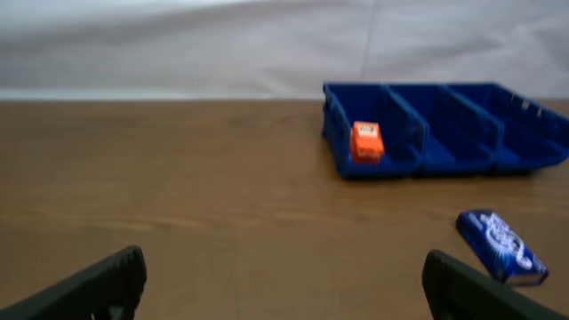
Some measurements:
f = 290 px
<question>1.9 cm wide hole, the blue mint pack @ 516,268 pass or not</question>
<answer>No.</answer>
<question>How far does the blue three-compartment tray @ 465,128 lie from the point of view of this shot in centimetres? A rough figure will do. Reply in plain English.</question>
<answer>Its depth is about 41 cm.</answer>
<question>Estimate the distance that separates the blue three-compartment tray @ 465,128 and the blue mint pack @ 516,268. (in centimetres) A rough figure will do. Reply in plain English.</question>
<answer>Looks like 22 cm.</answer>
